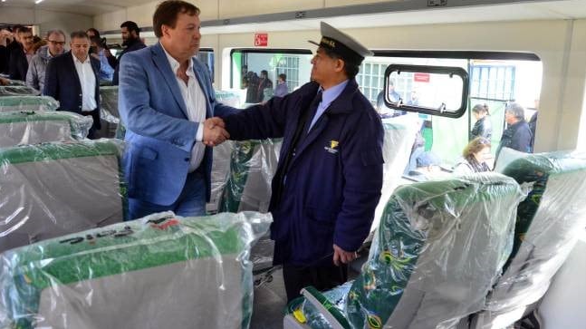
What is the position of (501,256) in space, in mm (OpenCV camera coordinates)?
(766, 337, 1793)

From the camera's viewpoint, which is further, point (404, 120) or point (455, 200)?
point (404, 120)

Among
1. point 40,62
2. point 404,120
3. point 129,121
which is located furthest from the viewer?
point 40,62

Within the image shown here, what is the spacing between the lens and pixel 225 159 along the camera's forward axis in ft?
11.6

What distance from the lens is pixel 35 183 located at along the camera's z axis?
182 centimetres

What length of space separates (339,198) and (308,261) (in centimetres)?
34

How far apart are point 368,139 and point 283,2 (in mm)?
2842

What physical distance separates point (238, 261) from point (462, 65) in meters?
2.77

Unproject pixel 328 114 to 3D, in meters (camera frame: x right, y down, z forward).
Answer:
(0.15, -0.22, 2.13)

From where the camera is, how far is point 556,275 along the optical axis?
98.3 inches

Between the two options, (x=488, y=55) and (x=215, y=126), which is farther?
(x=488, y=55)

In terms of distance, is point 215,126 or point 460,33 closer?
point 215,126

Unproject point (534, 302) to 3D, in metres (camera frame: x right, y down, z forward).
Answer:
(1.16, 0.66, 2.33)

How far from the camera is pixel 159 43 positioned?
2365 mm

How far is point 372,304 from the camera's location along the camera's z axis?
1.71m

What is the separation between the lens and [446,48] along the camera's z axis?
3243 millimetres

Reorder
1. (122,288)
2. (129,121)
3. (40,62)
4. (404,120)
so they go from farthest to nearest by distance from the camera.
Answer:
(40,62) → (404,120) → (129,121) → (122,288)

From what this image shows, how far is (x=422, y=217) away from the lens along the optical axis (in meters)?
1.51

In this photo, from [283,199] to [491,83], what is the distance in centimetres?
180

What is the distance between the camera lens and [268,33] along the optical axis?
5.14 metres

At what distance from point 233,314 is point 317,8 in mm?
3082

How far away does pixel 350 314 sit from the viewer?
71.8 inches

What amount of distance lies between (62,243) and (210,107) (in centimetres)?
166
